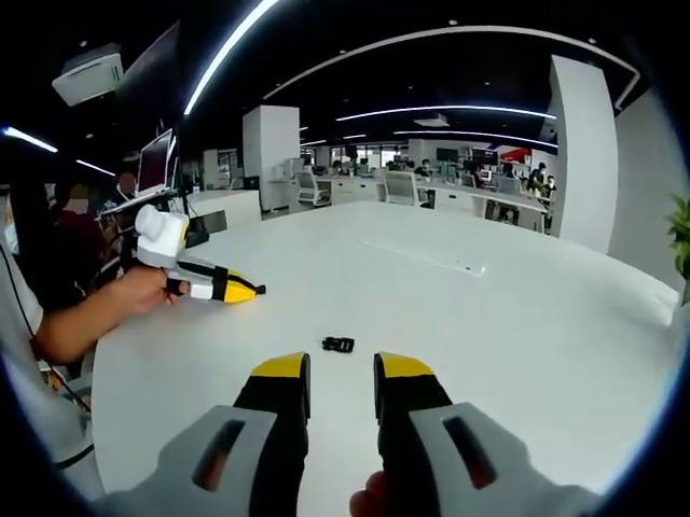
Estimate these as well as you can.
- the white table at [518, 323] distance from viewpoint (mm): 234
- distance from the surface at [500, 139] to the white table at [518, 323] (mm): 5682
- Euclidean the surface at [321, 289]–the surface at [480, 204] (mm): 2278
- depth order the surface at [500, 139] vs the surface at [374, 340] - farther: surface at [500, 139]
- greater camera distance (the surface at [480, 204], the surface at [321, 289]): surface at [480, 204]
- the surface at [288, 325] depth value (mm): 266
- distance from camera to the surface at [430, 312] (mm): 280
